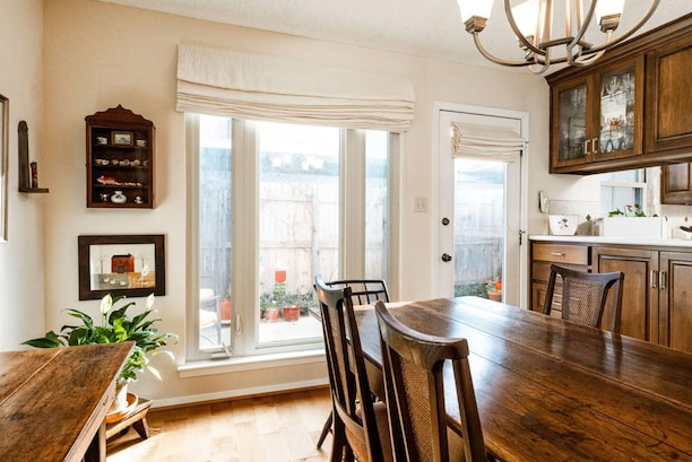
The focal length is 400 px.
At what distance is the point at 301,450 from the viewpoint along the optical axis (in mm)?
1987

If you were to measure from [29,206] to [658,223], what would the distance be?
3966 mm

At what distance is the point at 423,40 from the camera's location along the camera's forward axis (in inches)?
108

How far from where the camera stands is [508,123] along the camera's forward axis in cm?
327

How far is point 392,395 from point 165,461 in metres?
1.52

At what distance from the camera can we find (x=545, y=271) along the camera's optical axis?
10.5ft

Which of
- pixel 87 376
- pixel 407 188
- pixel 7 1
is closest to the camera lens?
pixel 87 376

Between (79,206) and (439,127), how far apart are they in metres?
2.43

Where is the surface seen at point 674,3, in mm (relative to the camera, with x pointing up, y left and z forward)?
(1289, -1864, 2261)

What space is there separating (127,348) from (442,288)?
2.30 meters

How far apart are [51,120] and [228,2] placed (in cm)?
118

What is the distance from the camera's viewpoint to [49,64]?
87.0 inches

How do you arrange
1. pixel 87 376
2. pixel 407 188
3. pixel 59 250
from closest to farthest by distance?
pixel 87 376, pixel 59 250, pixel 407 188

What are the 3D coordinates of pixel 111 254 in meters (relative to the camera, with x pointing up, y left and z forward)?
(-0.14, 1.35, 2.32)

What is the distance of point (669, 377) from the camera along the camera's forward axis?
1041mm

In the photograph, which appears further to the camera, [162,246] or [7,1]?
[162,246]

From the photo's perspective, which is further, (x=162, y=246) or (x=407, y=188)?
(x=407, y=188)

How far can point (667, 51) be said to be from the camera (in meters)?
2.53

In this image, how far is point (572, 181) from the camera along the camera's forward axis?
11.4 feet

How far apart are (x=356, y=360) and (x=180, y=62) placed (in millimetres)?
2084

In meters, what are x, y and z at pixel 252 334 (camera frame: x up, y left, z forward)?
(-0.69, 0.62, 2.66)

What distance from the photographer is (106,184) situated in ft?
7.29

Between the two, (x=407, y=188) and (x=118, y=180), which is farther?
(x=407, y=188)
